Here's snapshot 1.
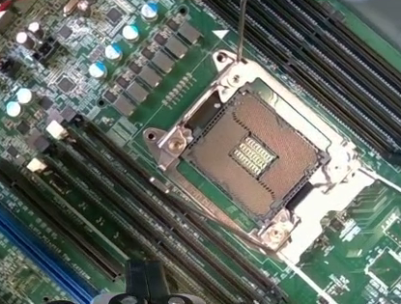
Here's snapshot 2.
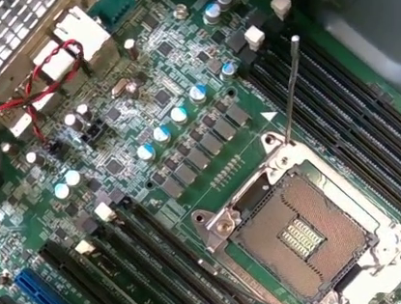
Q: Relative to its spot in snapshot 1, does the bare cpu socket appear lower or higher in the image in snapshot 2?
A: lower
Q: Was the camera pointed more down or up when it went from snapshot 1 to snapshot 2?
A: up
